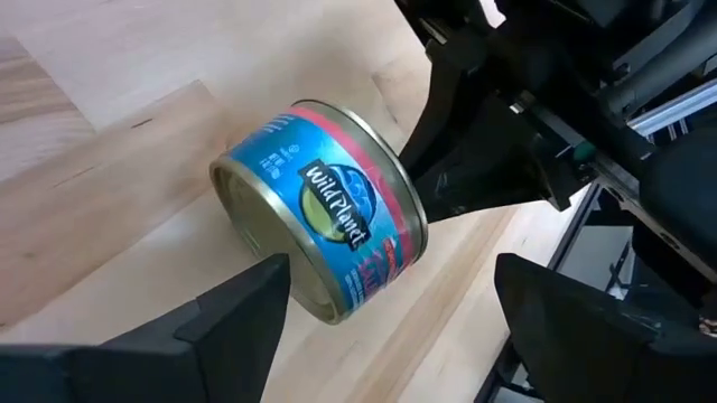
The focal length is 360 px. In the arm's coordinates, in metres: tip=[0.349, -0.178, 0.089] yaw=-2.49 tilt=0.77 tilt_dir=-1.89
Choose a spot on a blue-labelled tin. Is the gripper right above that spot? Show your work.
Blue-labelled tin: at (319, 228)
Spot straight below the gripper: (366, 264)
Gap right in the picture ≈ -0.017 m
Gap up in the picture ≈ 0.011 m
Picture right, in the arm's axes = (cos(yaw), sin(yaw)) = (cos(-2.49), sin(-2.49)) = (-0.795, -0.606)
Picture up, in the arm's axes = (-sin(yaw), cos(yaw)) = (0.606, -0.795)
Move = gap right × picture right + gap up × picture up = -0.017 × (-0.795, -0.606) + 0.011 × (0.606, -0.795) = (0.020, 0.002) m
Goal = tip + move = (0.349, -0.178) + (0.020, 0.002) = (0.369, -0.176) m
Length of the move = √(0.020² + 0.002²) = 0.02010 m
Lined up (within 0.02 m)? 0.02010 ≥ 0.02, so no
